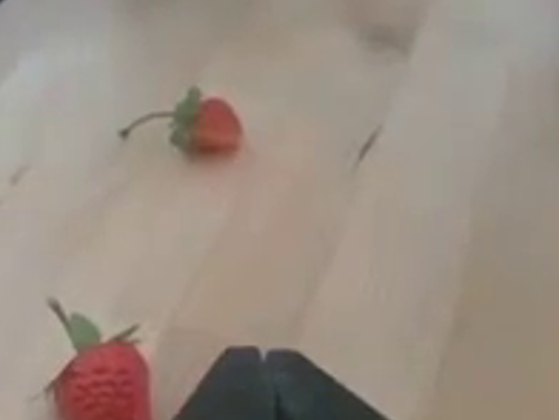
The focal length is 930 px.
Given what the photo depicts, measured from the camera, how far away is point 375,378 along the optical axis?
315 mm

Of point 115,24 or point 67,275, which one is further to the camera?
point 115,24

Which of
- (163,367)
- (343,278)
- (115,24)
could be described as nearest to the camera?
(163,367)

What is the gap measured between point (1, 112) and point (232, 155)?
11.9 centimetres

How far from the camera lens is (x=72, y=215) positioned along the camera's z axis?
14.92 inches

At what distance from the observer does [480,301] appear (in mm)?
343

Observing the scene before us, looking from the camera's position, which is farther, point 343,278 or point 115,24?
point 115,24

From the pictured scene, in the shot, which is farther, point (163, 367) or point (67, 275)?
point (67, 275)

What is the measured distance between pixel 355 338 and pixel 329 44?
0.200 meters

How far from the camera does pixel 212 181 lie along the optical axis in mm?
395

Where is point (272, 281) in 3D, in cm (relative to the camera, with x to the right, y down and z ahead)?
(-0.4, 2.7, 34.9)

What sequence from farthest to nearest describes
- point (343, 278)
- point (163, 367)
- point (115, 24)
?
point (115, 24) > point (343, 278) > point (163, 367)

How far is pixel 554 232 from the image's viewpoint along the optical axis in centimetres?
37.1

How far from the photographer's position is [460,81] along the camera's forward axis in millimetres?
454

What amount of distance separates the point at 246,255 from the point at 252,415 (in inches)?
10.91

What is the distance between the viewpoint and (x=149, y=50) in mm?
480

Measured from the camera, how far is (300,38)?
0.487m

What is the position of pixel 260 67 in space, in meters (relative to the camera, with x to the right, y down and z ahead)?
(-0.011, -0.070, 0.466)

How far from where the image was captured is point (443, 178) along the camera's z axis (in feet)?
1.300

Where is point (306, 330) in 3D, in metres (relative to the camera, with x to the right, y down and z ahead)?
(0.009, 0.043, 0.330)

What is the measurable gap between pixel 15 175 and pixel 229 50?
0.137 meters

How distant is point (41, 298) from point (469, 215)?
17.1cm

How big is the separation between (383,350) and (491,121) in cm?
14.8
